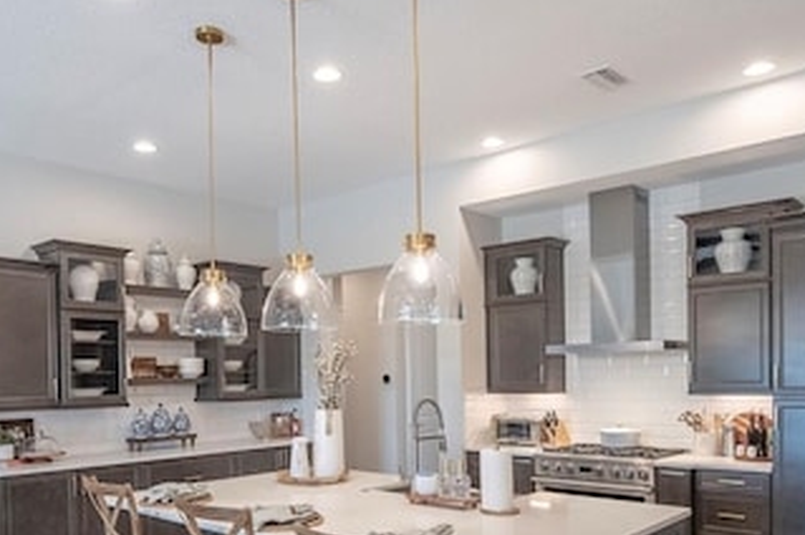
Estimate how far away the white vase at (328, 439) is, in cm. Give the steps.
Opposite edges: (327, 407), (329, 480)
True size ≈ 39.0 cm
Size in pixels = √((329 - 327)² + (480 - 407)²) = 73 px
Focal length ≈ 750 px
Depth = focal length × true size / size in pixels = 750 × 39.0 / 73 = 400.7 cm
